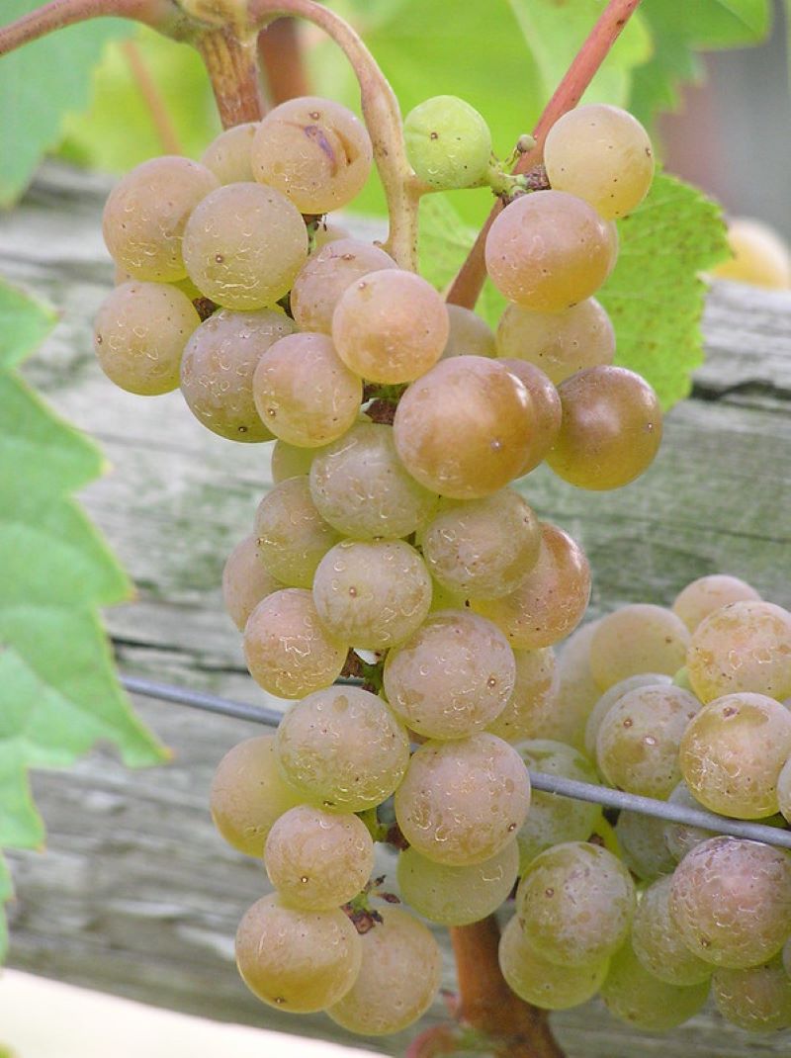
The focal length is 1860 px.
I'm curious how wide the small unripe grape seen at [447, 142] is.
Roughly 1cm

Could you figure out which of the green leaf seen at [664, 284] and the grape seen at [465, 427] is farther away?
The green leaf

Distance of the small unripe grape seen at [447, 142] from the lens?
Roughly 21cm

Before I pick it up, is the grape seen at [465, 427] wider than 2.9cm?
No

